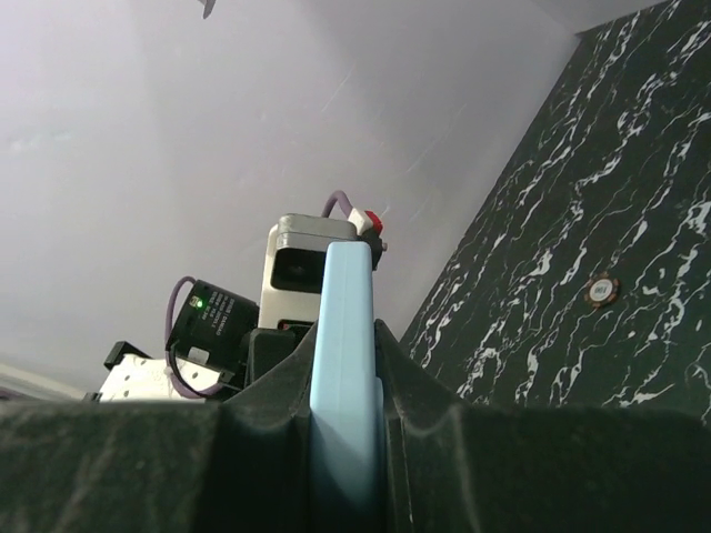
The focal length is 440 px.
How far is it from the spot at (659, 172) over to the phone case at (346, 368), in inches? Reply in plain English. Roughly 21.4 inches.
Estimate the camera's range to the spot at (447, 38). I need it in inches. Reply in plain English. The spot at (447, 38) sits about 29.9 inches away.
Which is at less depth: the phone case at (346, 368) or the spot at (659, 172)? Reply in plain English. The phone case at (346, 368) sits closer.
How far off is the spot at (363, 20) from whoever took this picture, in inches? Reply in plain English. Roughly 28.6 inches from the viewpoint.
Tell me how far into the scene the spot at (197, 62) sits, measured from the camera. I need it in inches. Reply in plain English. 27.2 inches, roughly.
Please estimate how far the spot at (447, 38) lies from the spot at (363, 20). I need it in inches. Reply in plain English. Roughly 6.0 inches.
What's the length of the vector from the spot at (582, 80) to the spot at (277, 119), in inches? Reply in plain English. About 19.8 inches.
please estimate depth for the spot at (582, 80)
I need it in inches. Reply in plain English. I'd estimate 27.4 inches.
